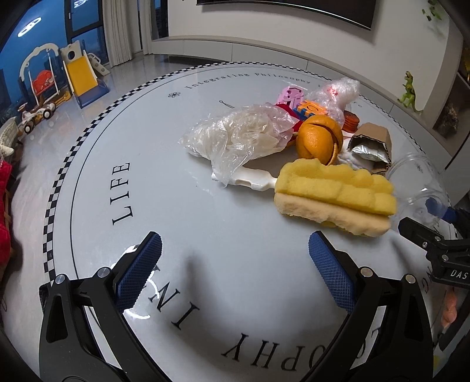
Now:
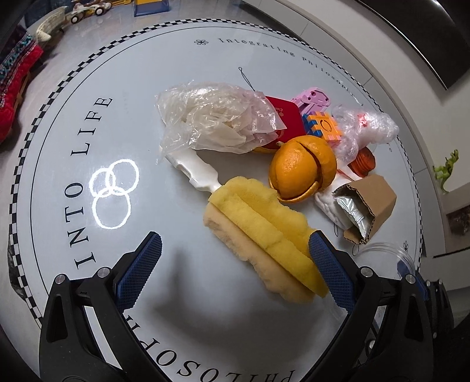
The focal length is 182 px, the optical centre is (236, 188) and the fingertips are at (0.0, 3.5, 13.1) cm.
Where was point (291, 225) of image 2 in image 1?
[343, 173]
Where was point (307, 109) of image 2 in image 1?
[291, 105]
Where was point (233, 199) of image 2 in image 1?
[293, 178]
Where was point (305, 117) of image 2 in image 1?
[296, 110]
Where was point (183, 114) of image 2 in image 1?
[227, 138]
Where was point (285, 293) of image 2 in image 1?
[368, 229]
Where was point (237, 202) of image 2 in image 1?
[297, 178]
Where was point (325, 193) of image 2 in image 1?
[342, 152]
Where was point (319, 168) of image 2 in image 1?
[331, 133]
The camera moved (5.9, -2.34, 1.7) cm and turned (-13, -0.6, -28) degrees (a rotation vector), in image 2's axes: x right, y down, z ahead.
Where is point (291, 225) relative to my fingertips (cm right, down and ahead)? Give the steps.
Match in image 1: (343, 173)
Lens distortion: too large to triangulate
Estimated depth ~ 12.9 cm
Right of the camera ~ 4.1 cm
Down from the camera ~ 2.8 cm
Offset = (right, down, depth) - fingertips = (4.1, 2.8, 12.9) - (0.0, 3.5, 13.1) = (4.1, -0.7, -0.2) cm
Between the fingers? maybe
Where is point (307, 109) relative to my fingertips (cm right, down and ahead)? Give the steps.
Match in image 1: (291, 105)
Lens distortion: too large to triangulate
Estimated depth ~ 20.2 cm
Right of the camera ~ 9.0 cm
Down from the camera ~ -9.9 cm
Offset = (right, down, depth) - fingertips = (9.0, -9.9, 20.2) - (0.0, 3.5, 13.1) = (9.0, -13.4, 7.1) cm
Between the fingers? no
